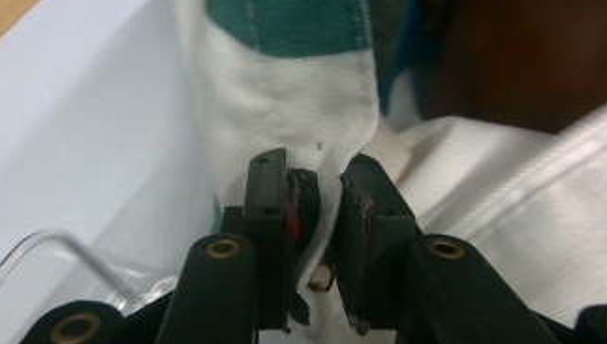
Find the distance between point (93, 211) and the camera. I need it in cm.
18.1 cm
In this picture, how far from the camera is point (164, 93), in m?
0.199 m
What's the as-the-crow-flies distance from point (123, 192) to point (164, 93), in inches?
2.1 in
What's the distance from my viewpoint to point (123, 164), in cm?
18.8 cm
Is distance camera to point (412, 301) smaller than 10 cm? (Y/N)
Y
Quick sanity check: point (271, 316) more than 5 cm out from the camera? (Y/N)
Y
